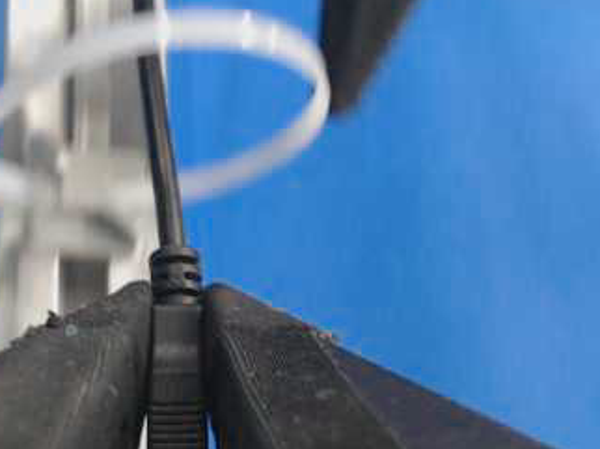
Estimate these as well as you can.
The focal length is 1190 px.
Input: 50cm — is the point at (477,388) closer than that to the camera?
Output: Yes.
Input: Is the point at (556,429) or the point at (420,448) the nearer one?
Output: point at (420,448)
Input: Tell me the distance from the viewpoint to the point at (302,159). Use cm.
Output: 24.5
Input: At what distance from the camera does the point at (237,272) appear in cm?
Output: 22.7
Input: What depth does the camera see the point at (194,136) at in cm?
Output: 24.1
